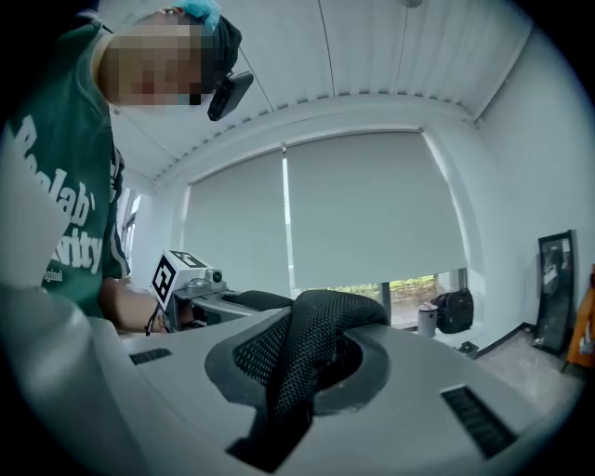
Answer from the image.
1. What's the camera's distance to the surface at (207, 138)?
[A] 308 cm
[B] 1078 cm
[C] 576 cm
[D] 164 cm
D
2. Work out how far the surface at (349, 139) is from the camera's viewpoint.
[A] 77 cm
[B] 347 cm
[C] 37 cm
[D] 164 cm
D
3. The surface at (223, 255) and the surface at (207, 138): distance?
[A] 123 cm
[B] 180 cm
B
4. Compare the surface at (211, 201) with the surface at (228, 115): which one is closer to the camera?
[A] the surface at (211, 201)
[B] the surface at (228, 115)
B
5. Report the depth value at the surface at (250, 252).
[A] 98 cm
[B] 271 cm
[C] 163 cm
C
